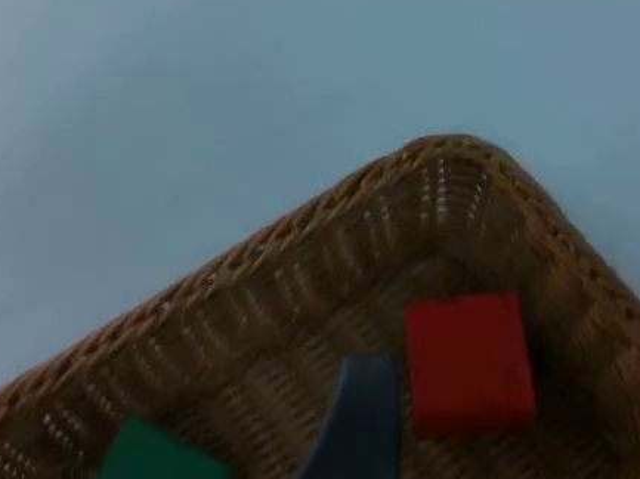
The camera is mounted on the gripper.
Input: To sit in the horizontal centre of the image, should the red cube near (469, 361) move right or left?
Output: left
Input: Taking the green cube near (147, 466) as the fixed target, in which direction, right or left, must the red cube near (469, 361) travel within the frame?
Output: left
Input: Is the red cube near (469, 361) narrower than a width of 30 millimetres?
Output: no
